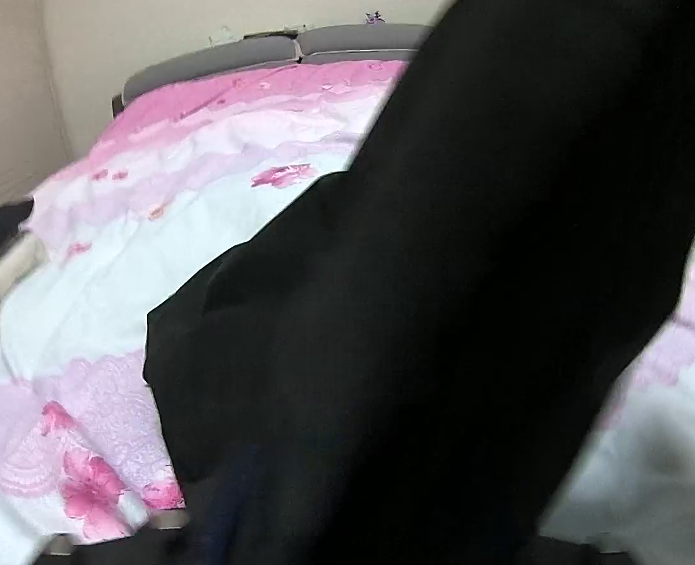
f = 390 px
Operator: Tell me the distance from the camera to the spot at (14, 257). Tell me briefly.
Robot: 32.7 cm or so.
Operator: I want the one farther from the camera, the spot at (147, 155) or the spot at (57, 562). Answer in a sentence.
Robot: The spot at (147, 155) is the more distant one.
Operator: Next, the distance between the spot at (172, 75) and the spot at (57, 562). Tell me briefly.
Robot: Roughly 206.5 cm.
